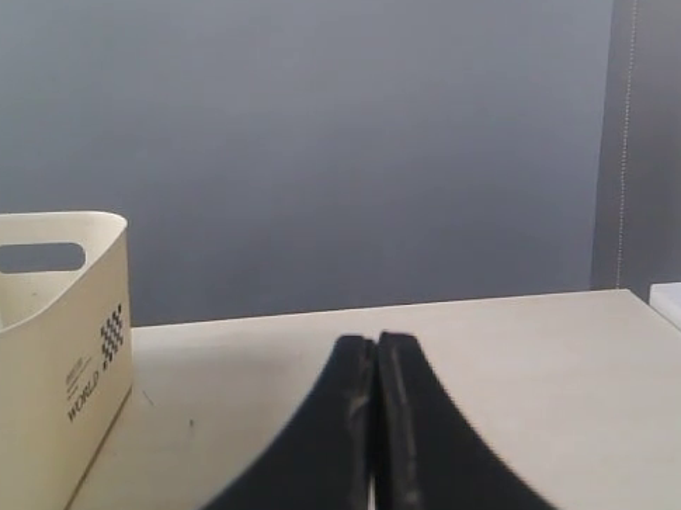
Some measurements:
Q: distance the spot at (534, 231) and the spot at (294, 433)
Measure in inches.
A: 39.8 in
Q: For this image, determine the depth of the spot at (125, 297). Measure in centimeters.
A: 56.5 cm
